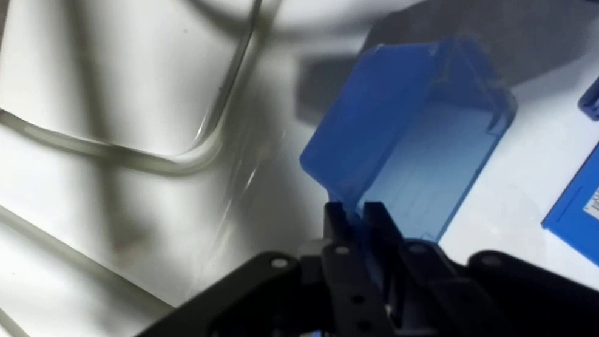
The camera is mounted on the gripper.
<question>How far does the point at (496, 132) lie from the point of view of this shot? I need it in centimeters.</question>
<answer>Depth: 18.1 cm.</answer>
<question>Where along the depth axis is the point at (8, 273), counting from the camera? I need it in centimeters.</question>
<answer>Approximately 26.8 cm.</answer>
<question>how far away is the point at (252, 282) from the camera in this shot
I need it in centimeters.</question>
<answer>It's roughly 10.9 cm from the lens.</answer>
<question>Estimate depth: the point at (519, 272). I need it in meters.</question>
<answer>The depth is 0.117 m.</answer>
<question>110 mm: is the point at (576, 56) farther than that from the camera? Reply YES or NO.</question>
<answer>YES</answer>
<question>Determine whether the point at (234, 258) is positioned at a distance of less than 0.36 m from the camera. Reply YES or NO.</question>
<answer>YES</answer>
